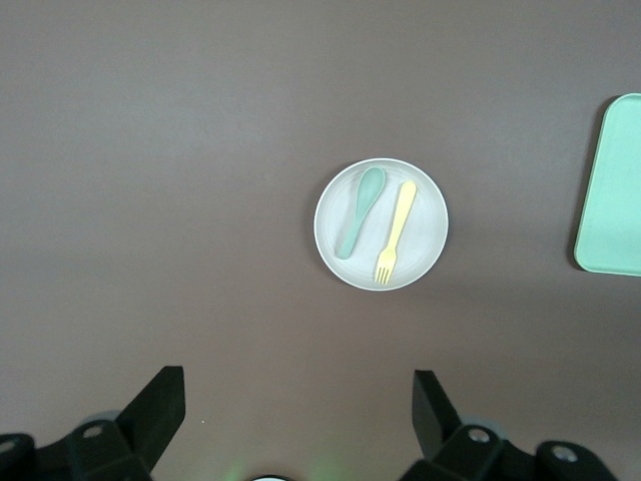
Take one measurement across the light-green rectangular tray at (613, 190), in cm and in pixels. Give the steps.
Actual size ≈ 25.1 cm
Edge pixels: (606, 106), (606, 273)
Apparent size = 273 − 106 = 167 px
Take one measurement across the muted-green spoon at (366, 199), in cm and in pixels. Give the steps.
Actual size ≈ 12.6 cm
Edge pixels: (353, 247), (376, 167)
Apparent size = √((376 − 353)² + (247 − 167)²) = 83 px
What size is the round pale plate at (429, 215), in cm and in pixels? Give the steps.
Actual size ≈ 20.2 cm
Edge pixels: (313, 224), (448, 224)
Apparent size = 448 − 313 = 135 px
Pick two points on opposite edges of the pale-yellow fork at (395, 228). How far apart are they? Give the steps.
Actual size ≈ 16.2 cm
Edge pixels: (380, 282), (410, 180)
Apparent size = √((410 − 380)² + (282 − 180)²) = 106 px
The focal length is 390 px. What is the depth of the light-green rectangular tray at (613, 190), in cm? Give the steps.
Distance = focal length × actual size ÷ apparent size = 390 × 25.1 ÷ 167 = 58.6 cm
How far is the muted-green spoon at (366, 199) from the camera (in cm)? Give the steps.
Distance = focal length × actual size ÷ apparent size = 390 × 12.6 ÷ 83 = 59.2 cm
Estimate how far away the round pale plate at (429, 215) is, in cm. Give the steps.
Distance = focal length × actual size ÷ apparent size = 390 × 20.2 ÷ 135 = 58.4 cm
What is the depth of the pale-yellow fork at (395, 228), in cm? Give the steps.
Distance = focal length × actual size ÷ apparent size = 390 × 16.2 ÷ 106 = 59.6 cm
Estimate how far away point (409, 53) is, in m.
0.554
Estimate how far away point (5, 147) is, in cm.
58.0
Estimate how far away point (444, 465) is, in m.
0.091
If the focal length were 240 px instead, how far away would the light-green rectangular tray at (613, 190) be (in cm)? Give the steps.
Distance = focal length × actual size ÷ apparent size = 240 × 25.1 ÷ 167 = 36.1 cm
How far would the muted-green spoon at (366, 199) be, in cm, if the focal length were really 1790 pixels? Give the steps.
Distance = focal length × actual size ÷ apparent size = 1790 × 12.6 ÷ 83 = 271.7 cm
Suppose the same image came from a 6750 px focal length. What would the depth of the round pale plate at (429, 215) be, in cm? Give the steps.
Distance = focal length × actual size ÷ apparent size = 6750 × 20.2 ÷ 135 = 1010.0 cm
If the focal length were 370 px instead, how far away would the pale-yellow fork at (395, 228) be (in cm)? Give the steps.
Distance = focal length × actual size ÷ apparent size = 370 × 16.2 ÷ 106 = 56.5 cm
